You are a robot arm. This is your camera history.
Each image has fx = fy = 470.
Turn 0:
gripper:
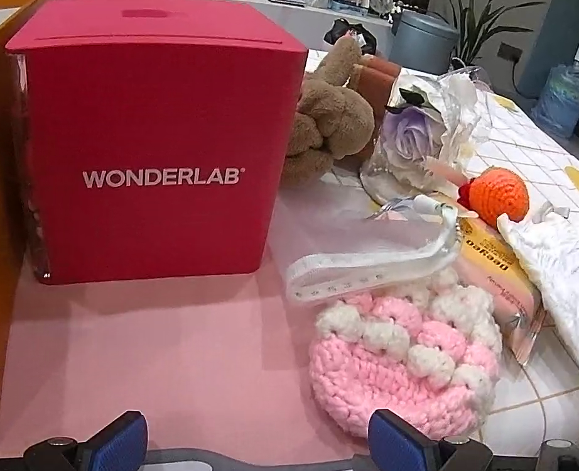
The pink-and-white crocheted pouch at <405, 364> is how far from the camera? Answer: roughly 18.7 centimeters
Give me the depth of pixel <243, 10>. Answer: roughly 23.5 centimeters
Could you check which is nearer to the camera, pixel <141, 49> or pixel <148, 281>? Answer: pixel <141, 49>
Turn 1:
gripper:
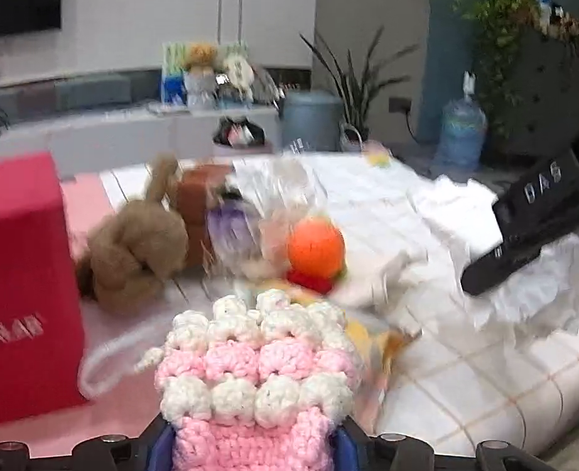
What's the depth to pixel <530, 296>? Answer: roughly 22.0 centimeters
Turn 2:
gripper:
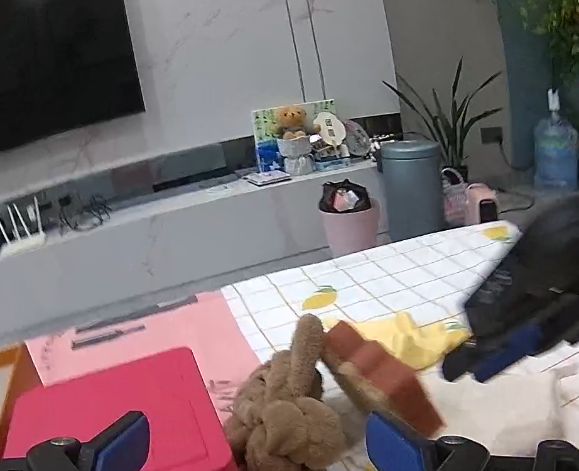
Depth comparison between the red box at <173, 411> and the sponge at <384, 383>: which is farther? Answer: the sponge
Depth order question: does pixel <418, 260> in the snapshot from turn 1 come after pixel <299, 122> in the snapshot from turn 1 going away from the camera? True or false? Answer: false
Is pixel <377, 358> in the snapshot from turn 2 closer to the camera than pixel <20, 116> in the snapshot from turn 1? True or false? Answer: true
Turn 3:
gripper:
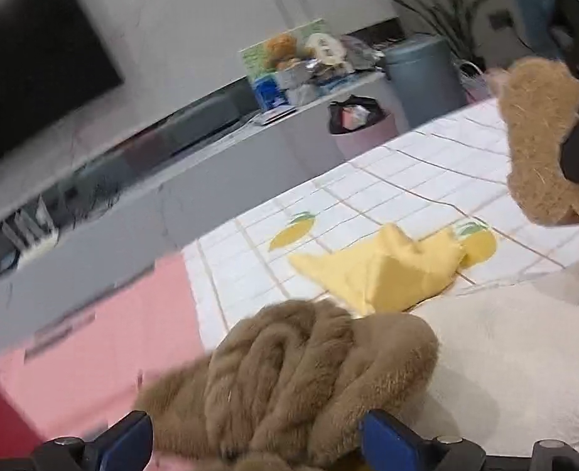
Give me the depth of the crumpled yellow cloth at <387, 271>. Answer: roughly 29.1 centimeters
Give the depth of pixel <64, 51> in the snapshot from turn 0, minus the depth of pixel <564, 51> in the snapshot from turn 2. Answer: -211.6 centimeters
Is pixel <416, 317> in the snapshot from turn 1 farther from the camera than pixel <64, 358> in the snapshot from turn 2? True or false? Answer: false
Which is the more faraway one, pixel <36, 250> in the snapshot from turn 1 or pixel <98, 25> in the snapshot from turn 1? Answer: pixel <98, 25> in the snapshot from turn 1
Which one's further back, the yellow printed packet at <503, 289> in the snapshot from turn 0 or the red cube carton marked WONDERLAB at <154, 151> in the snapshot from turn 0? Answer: the yellow printed packet
